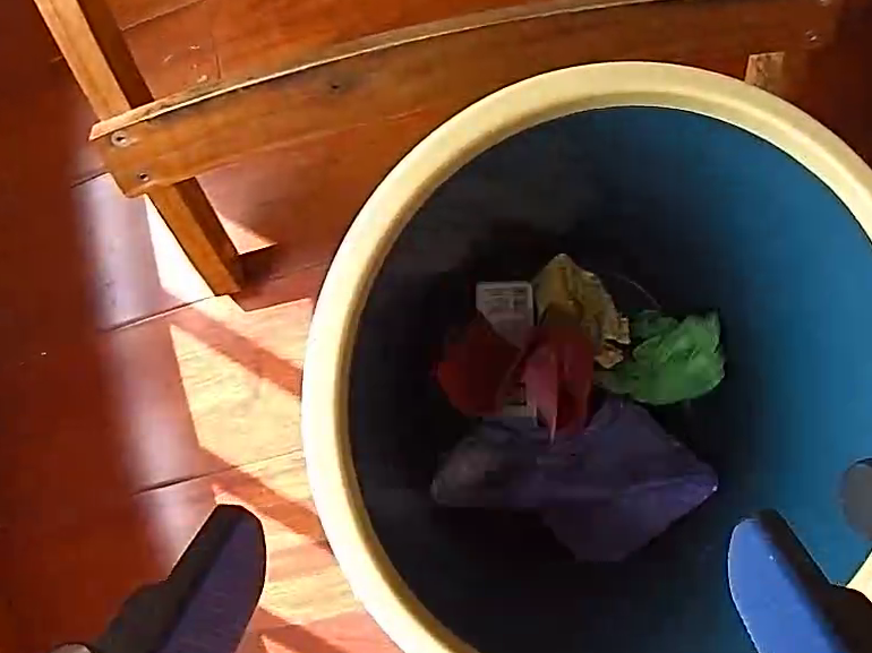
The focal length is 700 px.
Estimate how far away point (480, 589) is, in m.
0.313
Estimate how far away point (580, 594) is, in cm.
34.4
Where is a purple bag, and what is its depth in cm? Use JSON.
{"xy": [608, 487], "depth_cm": 36.9}
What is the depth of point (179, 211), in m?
0.382
